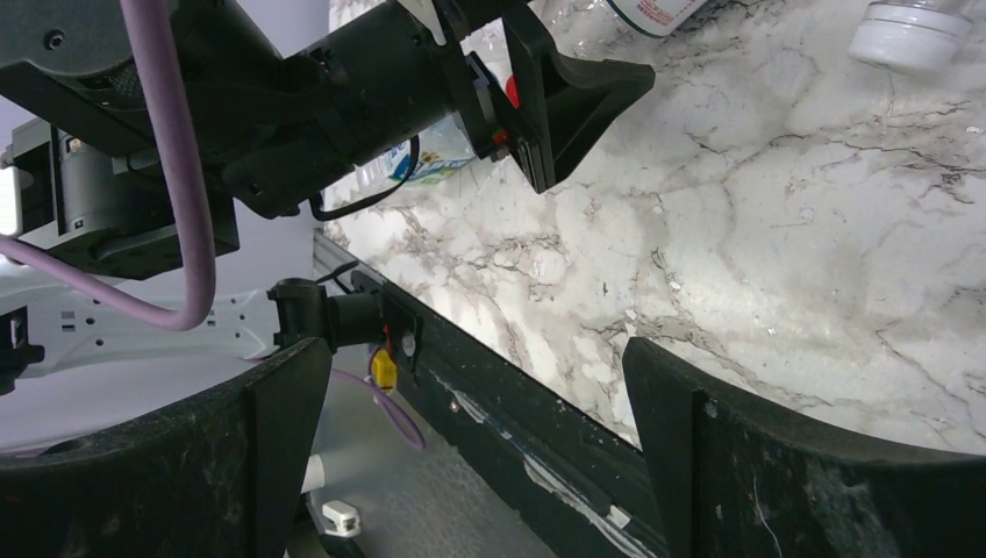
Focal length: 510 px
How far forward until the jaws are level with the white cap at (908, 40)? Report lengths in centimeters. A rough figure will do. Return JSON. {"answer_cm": 9}
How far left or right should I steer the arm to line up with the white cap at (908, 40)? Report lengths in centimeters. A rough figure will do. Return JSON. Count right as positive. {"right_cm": 15}
